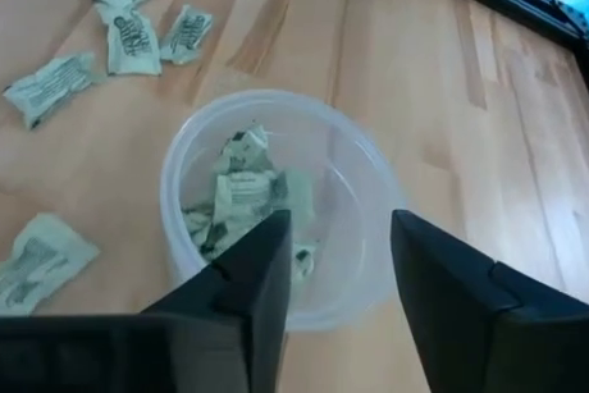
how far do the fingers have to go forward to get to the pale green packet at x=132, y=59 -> 0.181 metres
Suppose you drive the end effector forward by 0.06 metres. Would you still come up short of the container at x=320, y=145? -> Yes
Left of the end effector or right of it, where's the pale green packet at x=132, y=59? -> Left
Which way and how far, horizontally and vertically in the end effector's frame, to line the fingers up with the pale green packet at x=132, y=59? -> Left: 0.127 metres and up: 0.023 metres
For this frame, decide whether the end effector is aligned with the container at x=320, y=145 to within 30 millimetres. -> Yes
